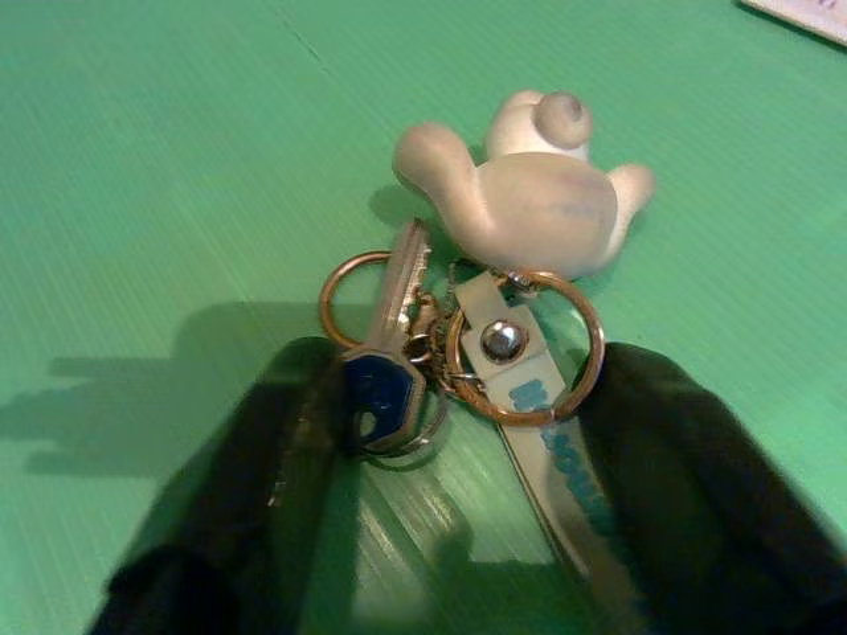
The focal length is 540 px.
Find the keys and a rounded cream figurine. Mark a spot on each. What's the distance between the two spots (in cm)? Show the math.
Keys: pixel (399, 357), depth ≈ 9.9 cm
Rounded cream figurine: pixel (530, 187), depth ≈ 9.3 cm
Gap across the image ≈ 3.8 cm
Depth gap = 9.9 − 9.3 = 0.6 cm
Straight-line distance = √(gap across the image² + depth gap²) = √(3.8² + 0.6²) = 3.8 cm
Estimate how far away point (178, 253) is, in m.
0.115
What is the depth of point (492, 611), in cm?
8.8
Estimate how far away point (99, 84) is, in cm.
13.7
